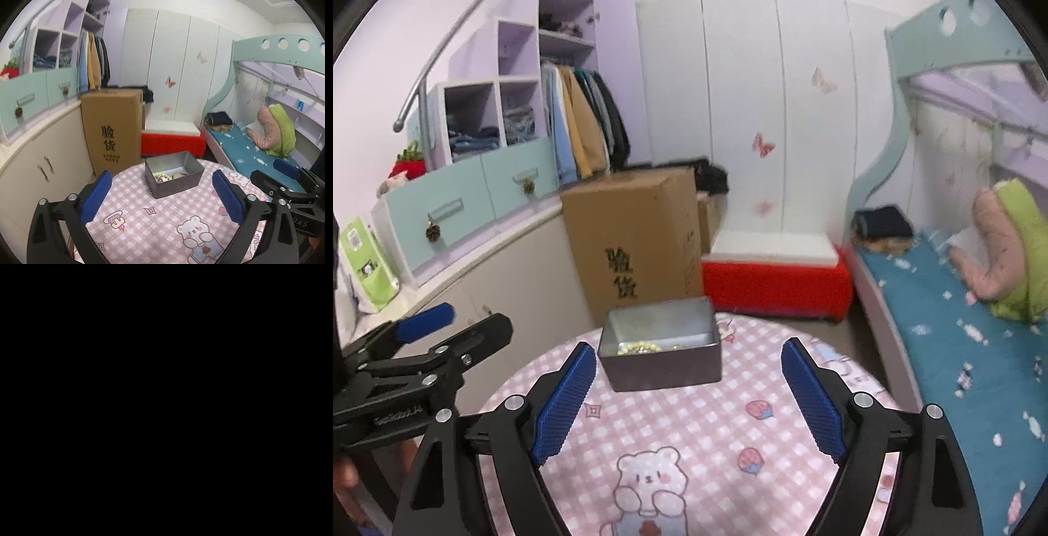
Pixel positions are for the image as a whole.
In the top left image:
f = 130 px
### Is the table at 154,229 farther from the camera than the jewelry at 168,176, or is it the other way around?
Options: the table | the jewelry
the jewelry

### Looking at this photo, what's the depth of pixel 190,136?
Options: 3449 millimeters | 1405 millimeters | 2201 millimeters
1405 millimeters

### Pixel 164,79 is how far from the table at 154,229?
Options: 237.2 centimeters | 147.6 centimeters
147.6 centimeters

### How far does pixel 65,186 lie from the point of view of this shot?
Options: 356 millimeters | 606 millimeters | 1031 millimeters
606 millimeters

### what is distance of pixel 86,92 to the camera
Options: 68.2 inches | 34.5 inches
34.5 inches

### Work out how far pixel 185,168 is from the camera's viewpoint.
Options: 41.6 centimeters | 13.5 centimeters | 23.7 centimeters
41.6 centimeters

